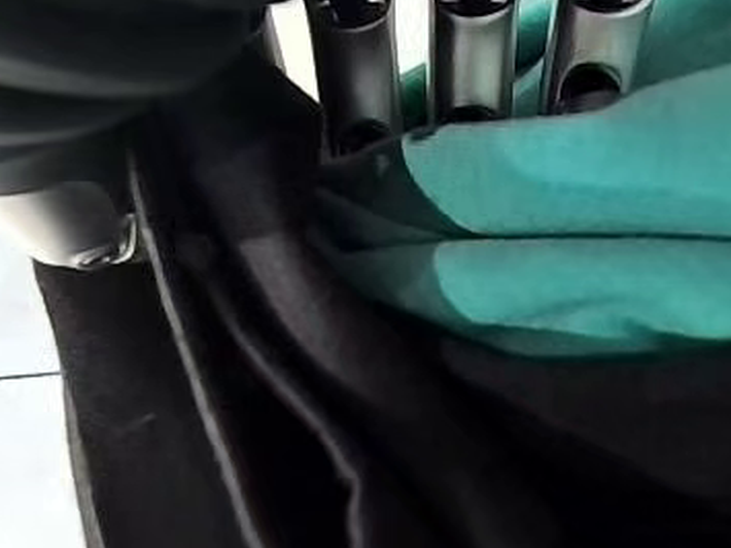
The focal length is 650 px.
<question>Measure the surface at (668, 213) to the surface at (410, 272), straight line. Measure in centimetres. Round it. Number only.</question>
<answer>4</answer>
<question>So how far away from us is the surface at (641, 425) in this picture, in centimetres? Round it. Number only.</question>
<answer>9</answer>
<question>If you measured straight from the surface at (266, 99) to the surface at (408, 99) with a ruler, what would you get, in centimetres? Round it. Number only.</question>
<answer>3</answer>
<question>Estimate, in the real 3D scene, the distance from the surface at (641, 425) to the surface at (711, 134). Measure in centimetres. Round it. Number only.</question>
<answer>4</answer>
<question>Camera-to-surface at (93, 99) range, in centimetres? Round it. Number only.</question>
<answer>8</answer>
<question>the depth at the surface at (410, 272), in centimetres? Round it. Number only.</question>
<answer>9</answer>
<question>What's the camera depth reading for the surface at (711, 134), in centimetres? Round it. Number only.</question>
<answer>9</answer>
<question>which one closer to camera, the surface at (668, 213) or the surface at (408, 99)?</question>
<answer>surface at (668, 213)</answer>
